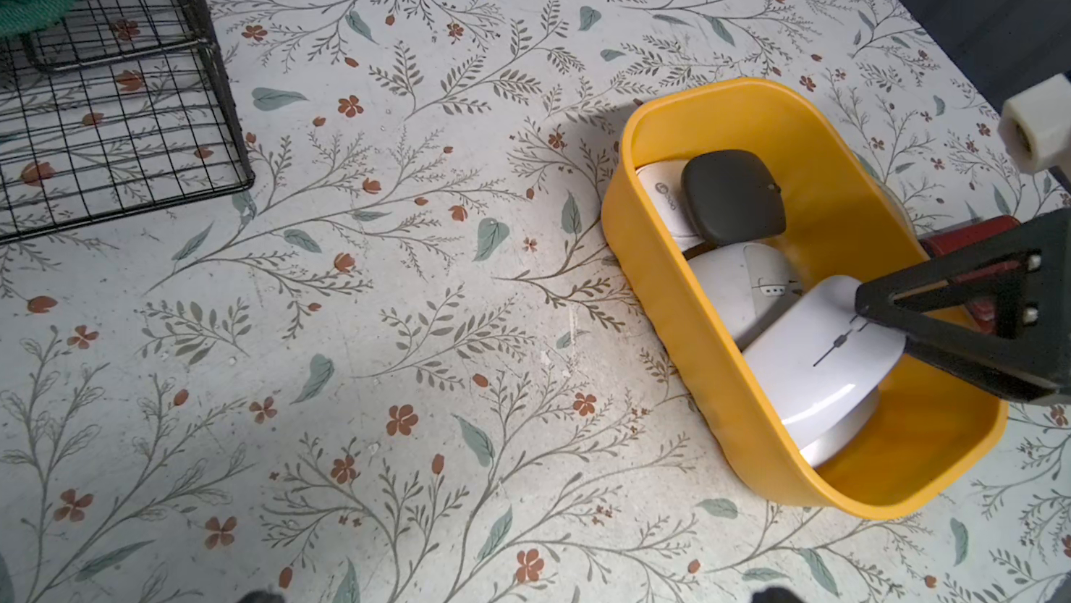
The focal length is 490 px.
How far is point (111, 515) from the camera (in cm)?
21.6
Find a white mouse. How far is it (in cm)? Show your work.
Location: (745, 276)
Opposite edges: (727, 245), (772, 320)
Span in pixels = √((772 - 727)² + (320 - 245)²) = 87 px
Physical span ≈ 4.9 cm
Depth = focal length × physical span / span in pixels = 490 × 4.9 / 87 = 27.6 cm
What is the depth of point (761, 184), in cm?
31.9
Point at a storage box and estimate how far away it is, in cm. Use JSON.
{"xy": [938, 420], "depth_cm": 28.7}
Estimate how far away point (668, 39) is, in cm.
41.9
